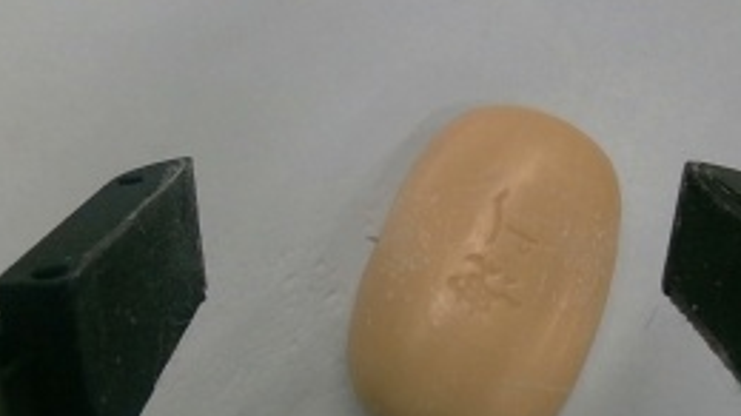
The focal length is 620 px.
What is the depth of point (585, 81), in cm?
19.4
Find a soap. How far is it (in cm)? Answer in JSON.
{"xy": [483, 283], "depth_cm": 14.3}
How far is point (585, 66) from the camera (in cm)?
19.5
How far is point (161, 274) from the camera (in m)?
0.090
